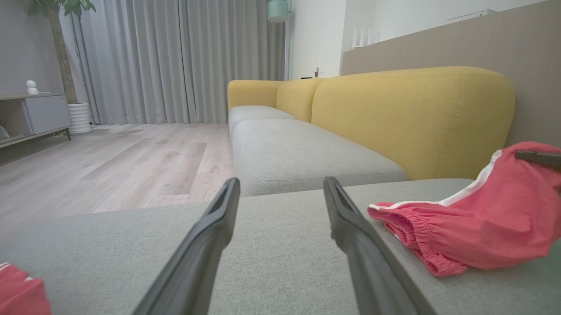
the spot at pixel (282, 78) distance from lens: 3.60 metres
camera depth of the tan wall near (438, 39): 0.98 metres
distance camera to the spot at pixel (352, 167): 0.70 metres
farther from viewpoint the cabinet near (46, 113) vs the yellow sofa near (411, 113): The cabinet
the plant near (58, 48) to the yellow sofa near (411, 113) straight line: 3.47 metres
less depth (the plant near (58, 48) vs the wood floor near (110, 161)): The wood floor
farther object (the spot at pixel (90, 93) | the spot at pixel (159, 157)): The spot at pixel (90, 93)
